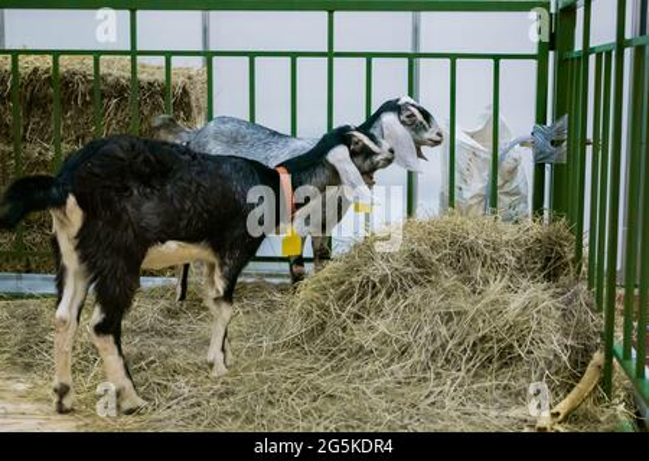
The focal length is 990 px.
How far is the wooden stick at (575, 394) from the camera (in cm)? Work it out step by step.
Endpoints: (604, 353), (537, 431)
Actual size ≈ 36.2 cm
Size in pixels = √((604 - 537)² + (431 - 353)²) = 103 px
Distance from the camera = focal length × actual size / size in pixels = 990 × 36.2 / 103 = 347.9 cm
